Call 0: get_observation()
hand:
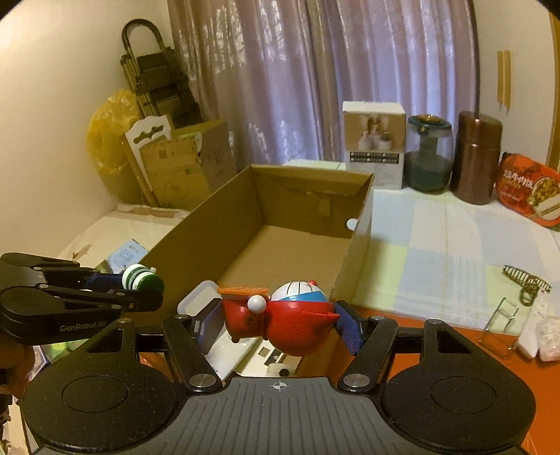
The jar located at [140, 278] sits 20.2 cm from the camera.
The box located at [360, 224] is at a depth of 27.3 cm.
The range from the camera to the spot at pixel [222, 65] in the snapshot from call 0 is 139.4 cm.
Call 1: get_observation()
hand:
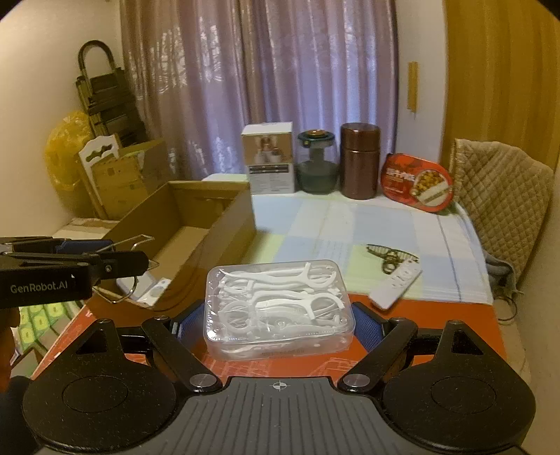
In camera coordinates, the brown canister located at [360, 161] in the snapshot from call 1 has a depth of 62.7 cm.
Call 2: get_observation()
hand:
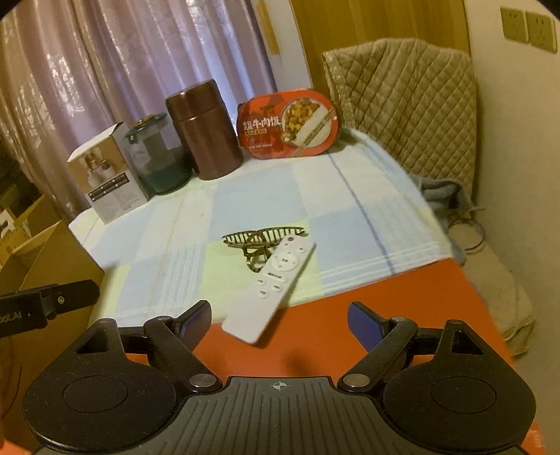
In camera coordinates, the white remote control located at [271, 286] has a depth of 26.8 cm.
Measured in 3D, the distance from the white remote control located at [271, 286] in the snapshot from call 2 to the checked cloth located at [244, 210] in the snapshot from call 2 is 17.6 cm.
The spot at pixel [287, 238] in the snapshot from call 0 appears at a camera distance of 46.7 cm.
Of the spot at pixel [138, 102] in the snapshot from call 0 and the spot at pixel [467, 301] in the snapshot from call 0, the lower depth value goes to the spot at pixel [467, 301] in the snapshot from call 0.
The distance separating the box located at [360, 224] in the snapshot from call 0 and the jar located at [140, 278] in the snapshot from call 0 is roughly 22.5 cm.
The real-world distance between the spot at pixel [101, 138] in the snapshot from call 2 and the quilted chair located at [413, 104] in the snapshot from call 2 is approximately 69.5 cm.
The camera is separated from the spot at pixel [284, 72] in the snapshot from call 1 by 129.5 cm.
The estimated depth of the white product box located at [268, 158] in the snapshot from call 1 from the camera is 67.2 cm.
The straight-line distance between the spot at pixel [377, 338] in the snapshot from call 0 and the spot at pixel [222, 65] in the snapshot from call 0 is 181.3 cm.
